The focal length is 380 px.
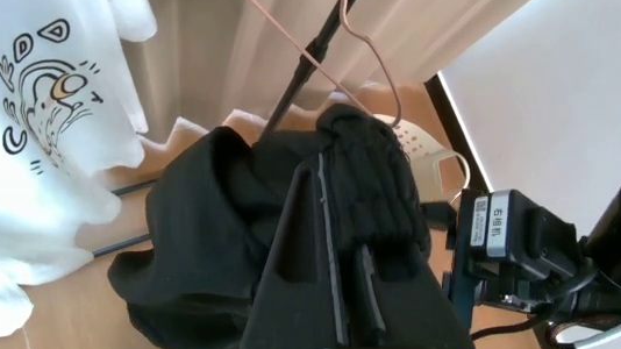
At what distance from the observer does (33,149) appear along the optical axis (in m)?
0.427

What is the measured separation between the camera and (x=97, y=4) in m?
0.474

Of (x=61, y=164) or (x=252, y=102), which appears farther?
(x=252, y=102)

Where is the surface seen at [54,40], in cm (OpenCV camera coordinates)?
(-28.6, -15.0, 42.1)

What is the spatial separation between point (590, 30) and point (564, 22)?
80 millimetres

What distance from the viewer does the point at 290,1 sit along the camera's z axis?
2.744 feet

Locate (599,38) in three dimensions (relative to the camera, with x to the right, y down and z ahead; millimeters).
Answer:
(838, -392, 1101)

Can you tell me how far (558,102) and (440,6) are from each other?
1.714 ft

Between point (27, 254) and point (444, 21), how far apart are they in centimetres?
122.8

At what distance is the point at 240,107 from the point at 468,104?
915mm

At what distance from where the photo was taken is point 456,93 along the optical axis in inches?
62.52

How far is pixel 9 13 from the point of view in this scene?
356 mm

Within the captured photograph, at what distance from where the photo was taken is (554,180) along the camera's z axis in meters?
1.302

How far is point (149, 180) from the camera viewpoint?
1.218 meters

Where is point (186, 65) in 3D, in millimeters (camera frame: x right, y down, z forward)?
(-313, -276, 971)

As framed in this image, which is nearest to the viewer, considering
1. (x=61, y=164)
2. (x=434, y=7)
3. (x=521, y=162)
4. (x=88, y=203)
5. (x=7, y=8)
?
(x=7, y=8)

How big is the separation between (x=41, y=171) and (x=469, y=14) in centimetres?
125.1

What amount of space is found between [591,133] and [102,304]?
1.562 meters

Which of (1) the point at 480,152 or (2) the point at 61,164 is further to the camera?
(1) the point at 480,152

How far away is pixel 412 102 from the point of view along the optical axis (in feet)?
5.544

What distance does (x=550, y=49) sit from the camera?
1222 mm

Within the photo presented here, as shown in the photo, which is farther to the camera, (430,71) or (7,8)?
(430,71)

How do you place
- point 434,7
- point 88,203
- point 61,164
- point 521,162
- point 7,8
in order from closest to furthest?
point 7,8
point 61,164
point 88,203
point 434,7
point 521,162
